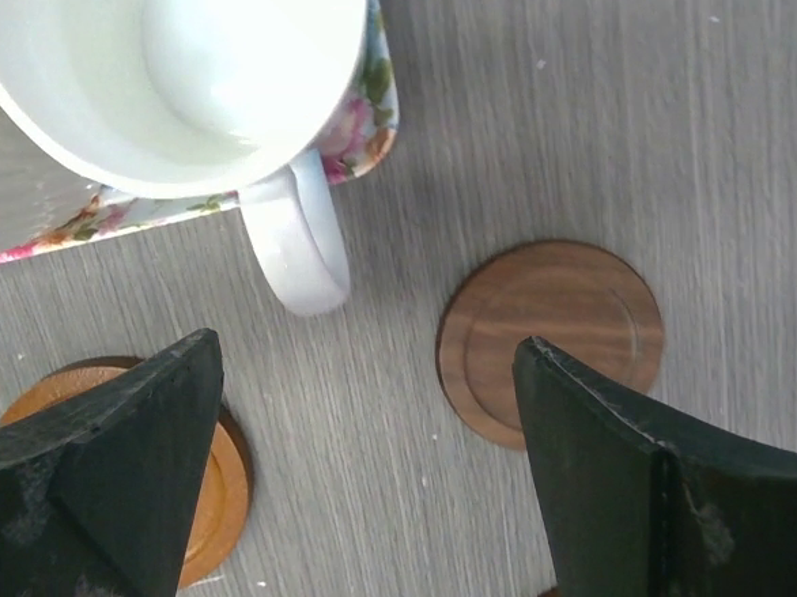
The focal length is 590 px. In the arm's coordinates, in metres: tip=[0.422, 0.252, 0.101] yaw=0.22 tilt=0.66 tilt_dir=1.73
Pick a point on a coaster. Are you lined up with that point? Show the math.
Coaster: pixel (555, 291)
Spot straight below the gripper: (359, 278)
Gap right in the image ≈ 0.075 m
Gap up in the image ≈ -0.004 m
Image right, in the arm's axes = (cos(yaw), sin(yaw)) = (cos(0.22), sin(0.22)) = (0.976, 0.218)
Image up, in the arm's axes = (-sin(yaw), cos(yaw)) = (-0.218, 0.976)
Move = gap right * image right + gap up * image up = 0.075 * (0.976, 0.218) + (-0.004) * (-0.218, 0.976) = (0.074, 0.012) m
New position = tip + move = (0.422, 0.252) + (0.074, 0.012) = (0.496, 0.264) m
Length of the move = sqrt(0.074^2 + 0.012^2) = 0.075 m
Lined up (within 0.02 m)? 0.075 >= 0.02, so no
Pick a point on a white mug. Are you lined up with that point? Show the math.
White mug: pixel (166, 53)
Spot straight below the gripper: (359, 278)
Gap right in the image ≈ -0.069 m
Gap up in the image ≈ 0.083 m
Image right, in the arm's axes = (cos(yaw), sin(yaw)) = (cos(0.22), sin(0.22)) = (0.976, 0.218)
Image up, in the arm's axes = (-sin(yaw), cos(yaw)) = (-0.218, 0.976)
Move = gap right * image right + gap up * image up = -0.069 * (0.976, 0.218) + 0.083 * (-0.218, 0.976) = (-0.085, 0.066) m
New position = tip + move = (0.422, 0.252) + (-0.085, 0.066) = (0.337, 0.318) m
Length of the move = sqrt((-0.085)^2 + 0.066^2) = 0.108 m
Lined up (within 0.02 m)? 0.108 >= 0.02, so no
